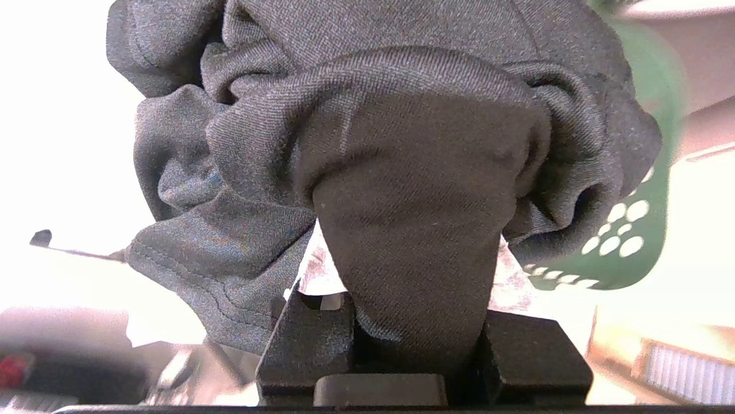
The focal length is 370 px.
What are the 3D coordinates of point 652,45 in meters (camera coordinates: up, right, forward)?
(0.175, 0.299, 0.391)

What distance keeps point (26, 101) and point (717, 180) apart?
1.243 m

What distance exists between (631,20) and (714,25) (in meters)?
0.082

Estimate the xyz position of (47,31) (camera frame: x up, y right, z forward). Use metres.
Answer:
(0.320, -0.584, 0.655)

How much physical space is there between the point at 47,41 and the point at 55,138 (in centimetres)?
18.3

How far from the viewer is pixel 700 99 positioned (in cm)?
52.8

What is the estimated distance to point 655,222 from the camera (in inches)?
14.62

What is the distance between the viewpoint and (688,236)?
65.8cm

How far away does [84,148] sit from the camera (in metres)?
0.629

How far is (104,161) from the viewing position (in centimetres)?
62.7

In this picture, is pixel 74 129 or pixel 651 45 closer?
pixel 651 45

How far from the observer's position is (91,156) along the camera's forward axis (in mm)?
627

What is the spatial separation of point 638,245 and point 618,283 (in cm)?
4.6

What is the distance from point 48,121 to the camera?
63.3 cm

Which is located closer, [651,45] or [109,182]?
[651,45]

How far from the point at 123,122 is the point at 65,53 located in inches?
6.86

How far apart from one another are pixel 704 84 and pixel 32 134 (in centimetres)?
103.8

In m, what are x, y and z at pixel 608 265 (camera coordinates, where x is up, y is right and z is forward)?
(-0.060, 0.252, 0.393)

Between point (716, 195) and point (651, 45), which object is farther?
point (716, 195)

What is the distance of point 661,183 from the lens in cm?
38.2

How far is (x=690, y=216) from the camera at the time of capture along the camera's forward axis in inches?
26.17
